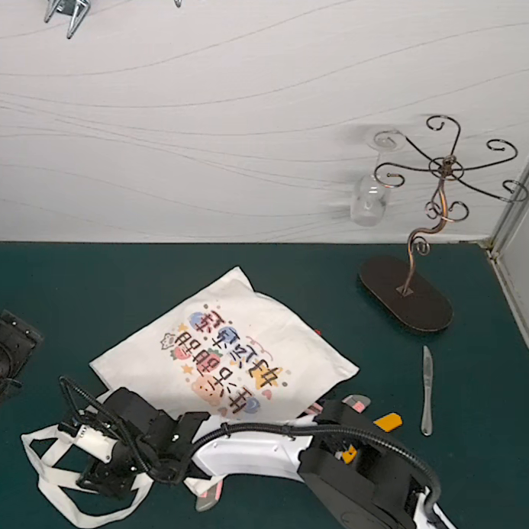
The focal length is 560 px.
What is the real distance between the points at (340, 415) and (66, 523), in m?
0.50
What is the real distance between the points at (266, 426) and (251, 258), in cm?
62.1
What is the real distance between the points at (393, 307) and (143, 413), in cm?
60.1
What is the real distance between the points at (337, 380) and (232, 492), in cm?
27.0
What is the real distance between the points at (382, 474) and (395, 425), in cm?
41.3
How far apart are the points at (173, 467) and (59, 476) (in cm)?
27.4
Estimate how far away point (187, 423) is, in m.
0.74
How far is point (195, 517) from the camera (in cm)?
86.1
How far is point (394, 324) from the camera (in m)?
1.10
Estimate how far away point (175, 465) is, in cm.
69.8
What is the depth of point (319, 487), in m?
0.54
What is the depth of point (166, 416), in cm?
76.9
